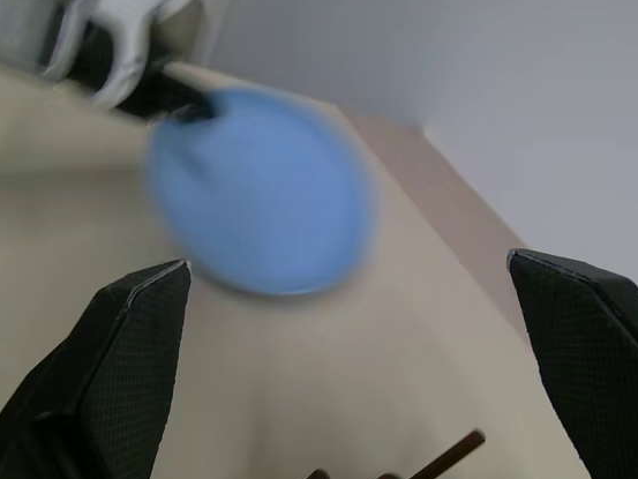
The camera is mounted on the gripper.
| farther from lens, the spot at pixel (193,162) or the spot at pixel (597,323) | The spot at pixel (193,162). |
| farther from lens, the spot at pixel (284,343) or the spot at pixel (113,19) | The spot at pixel (284,343). |
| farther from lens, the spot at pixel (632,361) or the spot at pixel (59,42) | The spot at pixel (59,42). |
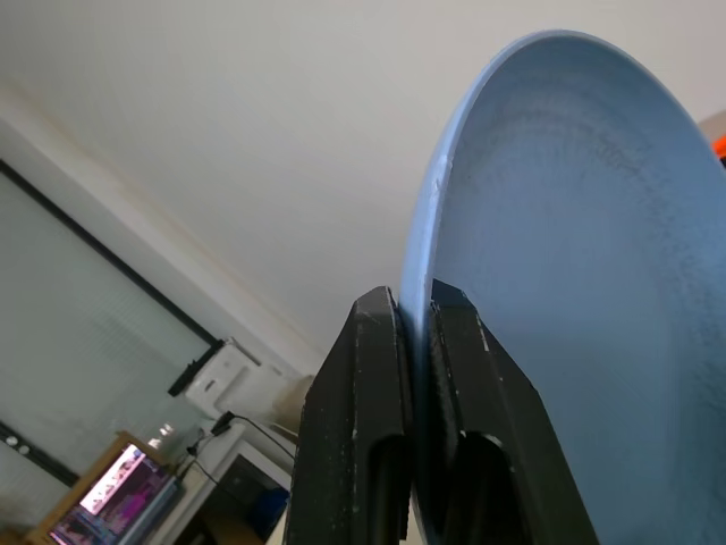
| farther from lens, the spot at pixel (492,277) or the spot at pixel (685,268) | The spot at pixel (685,268). |
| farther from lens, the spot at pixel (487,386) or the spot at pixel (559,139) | The spot at pixel (559,139). |
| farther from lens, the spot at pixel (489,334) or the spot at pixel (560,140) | The spot at pixel (560,140). |
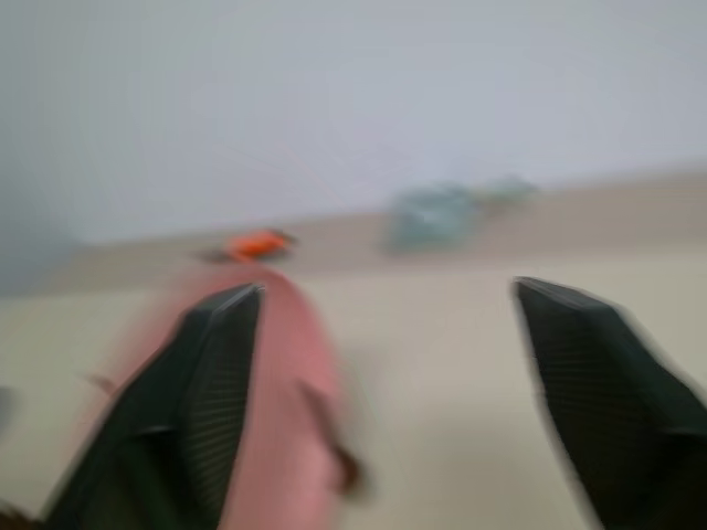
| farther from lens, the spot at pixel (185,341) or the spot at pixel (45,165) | The spot at pixel (45,165). |
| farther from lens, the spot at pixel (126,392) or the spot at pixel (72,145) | The spot at pixel (72,145). |
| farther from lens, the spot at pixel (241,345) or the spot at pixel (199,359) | The spot at pixel (241,345). |
